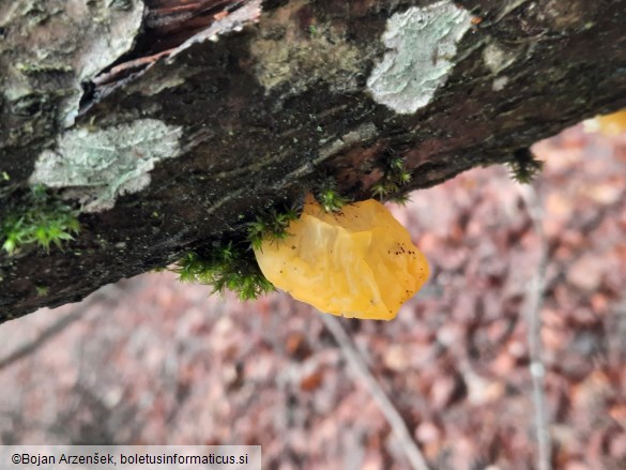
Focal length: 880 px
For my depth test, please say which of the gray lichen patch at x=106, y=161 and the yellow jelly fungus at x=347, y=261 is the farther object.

the yellow jelly fungus

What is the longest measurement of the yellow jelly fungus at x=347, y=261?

1.2 inches

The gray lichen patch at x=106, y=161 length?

0.9 inches

